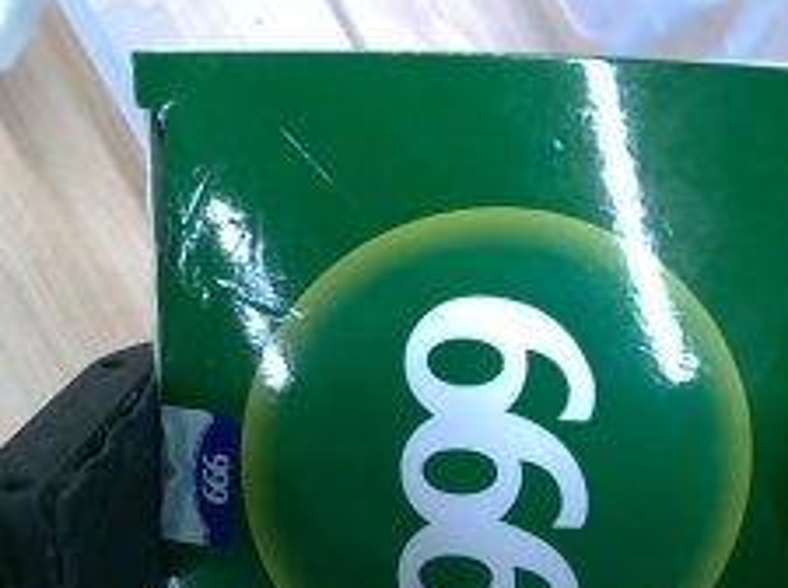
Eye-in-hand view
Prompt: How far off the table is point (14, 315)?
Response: 0.0 inches

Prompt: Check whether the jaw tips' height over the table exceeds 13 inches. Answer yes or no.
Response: no

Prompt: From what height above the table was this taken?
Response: 11.8 inches

